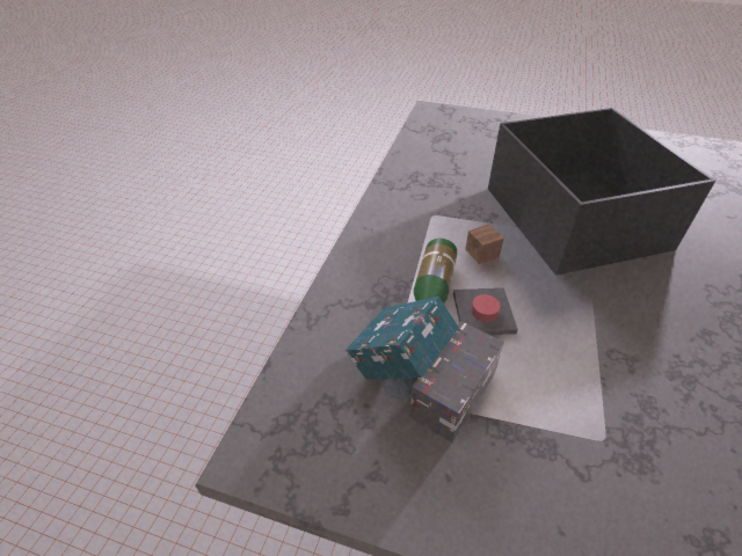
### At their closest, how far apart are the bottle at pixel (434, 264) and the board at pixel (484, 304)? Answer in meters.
0.01

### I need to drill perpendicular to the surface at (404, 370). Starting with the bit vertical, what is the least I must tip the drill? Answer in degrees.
90

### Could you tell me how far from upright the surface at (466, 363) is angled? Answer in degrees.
90

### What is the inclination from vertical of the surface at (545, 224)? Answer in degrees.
0

